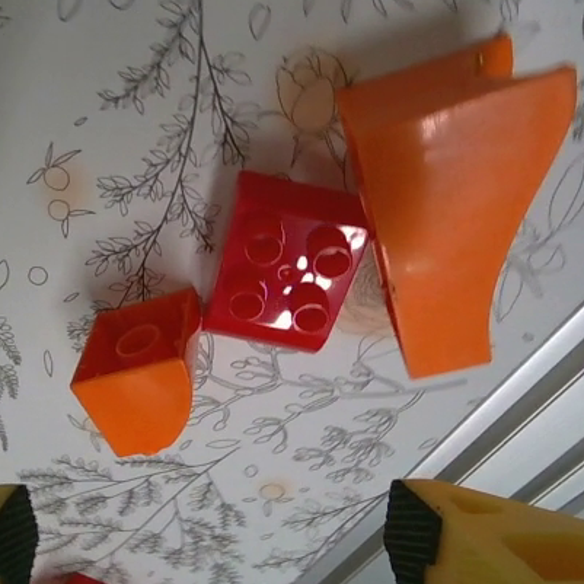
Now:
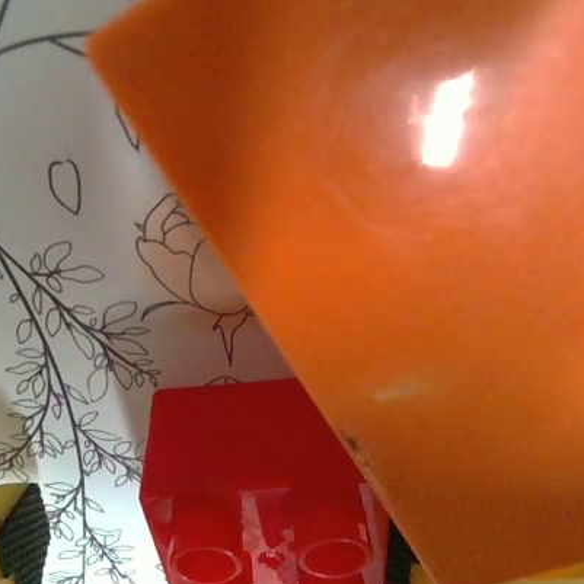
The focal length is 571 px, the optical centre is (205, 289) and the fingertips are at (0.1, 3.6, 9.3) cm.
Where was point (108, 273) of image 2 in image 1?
[254, 81]
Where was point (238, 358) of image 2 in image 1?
[297, 163]
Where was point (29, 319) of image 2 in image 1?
[194, 96]
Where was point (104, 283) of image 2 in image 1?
[248, 87]
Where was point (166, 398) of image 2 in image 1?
[248, 174]
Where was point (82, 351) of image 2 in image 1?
[212, 128]
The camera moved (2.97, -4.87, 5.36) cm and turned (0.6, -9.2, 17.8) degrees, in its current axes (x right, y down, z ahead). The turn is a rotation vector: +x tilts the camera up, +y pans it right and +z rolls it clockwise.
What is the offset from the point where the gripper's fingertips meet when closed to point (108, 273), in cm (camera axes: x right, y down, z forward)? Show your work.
In image 1: (254, 81)
Lens distortion: small
With the camera's turn undone = (254, 81) rotated by (-0.6, 9.2, -17.8) degrees = (280, 65)
Shift in y = 65 - 273 = -208 px
Pixels from centre = 65 - 289 = -224 px
Depth = (focal length · move down - pixels from centre · move ahead) / shift = (571 · (-4.87) - (-224) · 5.36) / (-208) = (-2780.77 - (-1200.64)) / (-208) = -1580.13 / (-208) = 7.6 cm
Right of the camera = (x - centre x) · depth / focal length = (108 - 205) · 7.6 / 571 = -1.3 cm
Down from the camera = (y - centre y) · depth / focal length = (273 - 289) · 7.6 / 571 = -0.2 cm
From the fingertips = (right, down, depth) - fingertips = (-1.3, -0.2, 7.6) - (0.1, 3.6, 9.3) = (-1.4, -3.8, -1.7) cm
Between the fingers? no
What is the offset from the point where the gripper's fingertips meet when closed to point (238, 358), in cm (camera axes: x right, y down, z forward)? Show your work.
In image 1: (297, 163)
Lens distortion: small
With the camera's turn undone = (297, 163) rotated by (-0.6, 9.2, -17.8) degrees = (348, 128)
Shift in y = 128 - 358 = -230 px
Pixels from centre = 128 - 289 = -161 px
Depth = (focal length · move down - pixels from centre · move ahead) / shift = (571 · (-4.87) - (-161) · 5.36) / (-230) = (-2780.77 - (-862.96)) / (-230) = -1917.81 / (-230) = 8.3 cm
Right of the camera = (x - centre x) · depth / focal length = (238 - 205) · 8.3 / 571 = 0.5 cm
Down from the camera = (y - centre y) · depth / focal length = (358 - 289) · 8.3 / 571 = 1.0 cm
From the fingertips = (right, down, depth) - fingertips = (0.5, 1.0, 8.3) - (0.1, 3.6, 9.3) = (0.4, -2.6, -1.0) cm
Between the fingers? no
